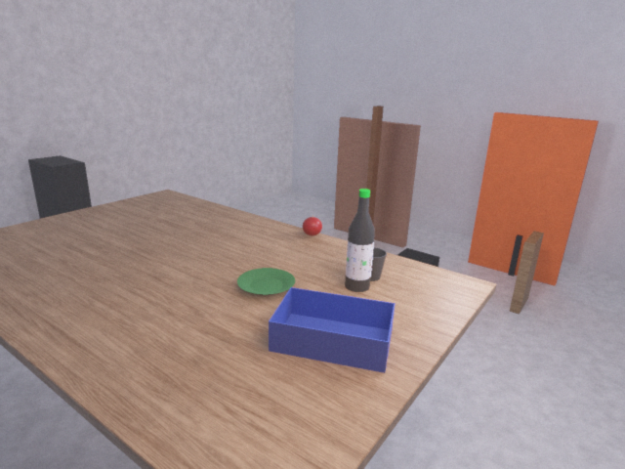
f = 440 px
> How do the point at (329,299) and the plate seen at (266,280) compare, which is closer to the camera? Format: JSON
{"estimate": "point at (329,299)"}
> How do the point at (194,206) and the point at (312,320) compare, which is closer to the camera? Format: JSON
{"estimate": "point at (312,320)"}
> How do the bin seen at (333,319) and the point at (186,274) compare, which is closer to the camera? Format: JSON
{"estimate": "bin seen at (333,319)"}
> How far from the camera would you say the bottle seen at (359,247) is? Measure in metres. Format: JSON
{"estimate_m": 1.25}
> How far is the point at (270,310) from me, looking through this camera? Measure in metres. Format: JSON
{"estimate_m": 1.19}
